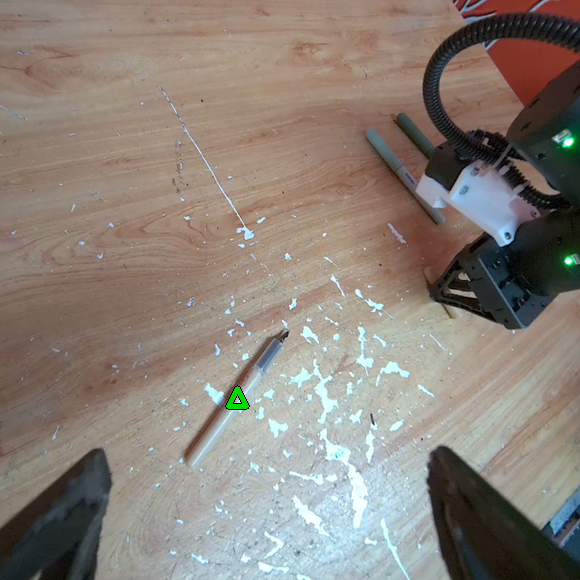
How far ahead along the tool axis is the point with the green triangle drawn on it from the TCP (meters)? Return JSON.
{"result_m": 0.130}
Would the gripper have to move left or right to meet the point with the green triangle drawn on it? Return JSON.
{"result": "left"}
